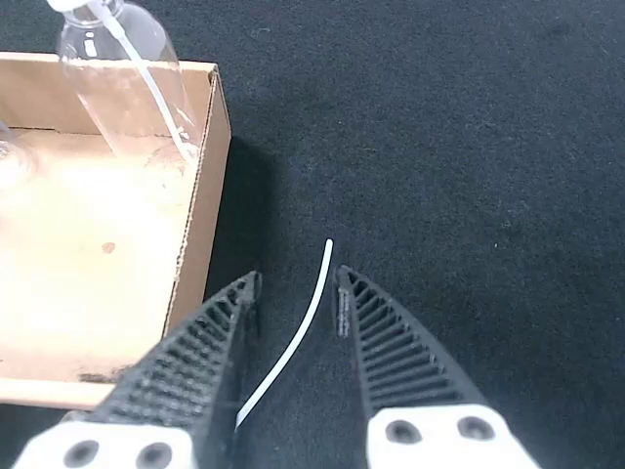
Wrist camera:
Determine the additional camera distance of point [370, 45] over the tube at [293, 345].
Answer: 82 mm
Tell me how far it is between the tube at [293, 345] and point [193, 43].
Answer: 204 mm
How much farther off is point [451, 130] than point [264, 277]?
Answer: 36 mm
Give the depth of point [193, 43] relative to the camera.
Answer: 286 mm
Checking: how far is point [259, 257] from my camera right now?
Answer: 217 mm
